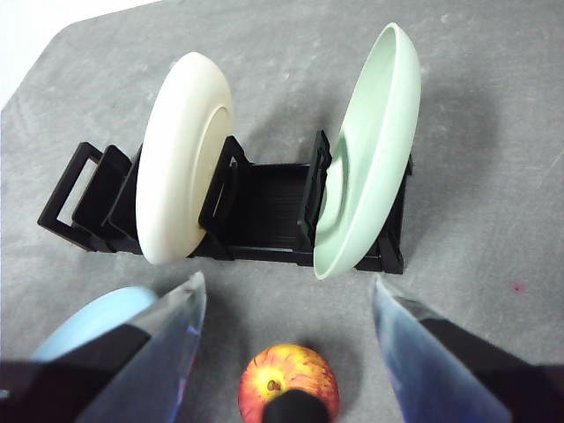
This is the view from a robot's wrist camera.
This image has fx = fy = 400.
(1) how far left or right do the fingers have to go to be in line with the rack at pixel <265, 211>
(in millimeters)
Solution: Left: 25 millimeters
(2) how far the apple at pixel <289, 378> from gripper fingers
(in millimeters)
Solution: 176 millimeters
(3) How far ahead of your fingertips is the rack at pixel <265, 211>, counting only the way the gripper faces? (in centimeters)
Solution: 29.6 centimeters
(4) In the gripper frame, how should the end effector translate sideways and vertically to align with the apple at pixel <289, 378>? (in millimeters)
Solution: Right: 1 millimeter, down: 141 millimeters
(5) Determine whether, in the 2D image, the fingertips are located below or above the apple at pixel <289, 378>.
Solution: Above
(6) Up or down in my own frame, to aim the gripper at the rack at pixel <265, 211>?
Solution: Down
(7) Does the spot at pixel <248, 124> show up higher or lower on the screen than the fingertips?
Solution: Higher
